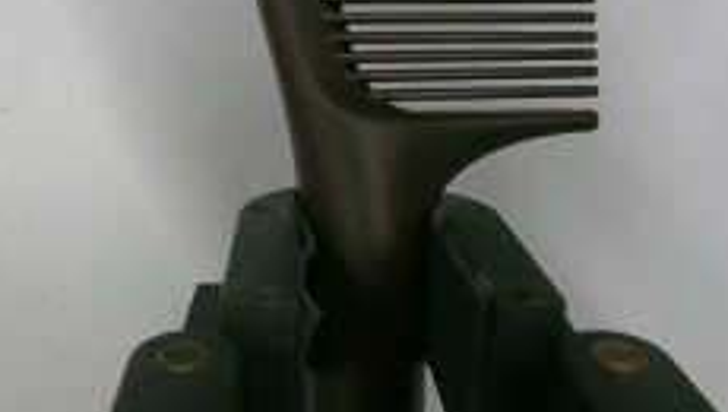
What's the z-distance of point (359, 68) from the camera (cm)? 9.2
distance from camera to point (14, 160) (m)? 0.143
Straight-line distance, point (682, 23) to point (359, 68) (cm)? 10.4
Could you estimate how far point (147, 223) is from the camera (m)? 0.145
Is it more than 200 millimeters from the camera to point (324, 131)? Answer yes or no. No
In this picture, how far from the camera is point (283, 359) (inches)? 2.9
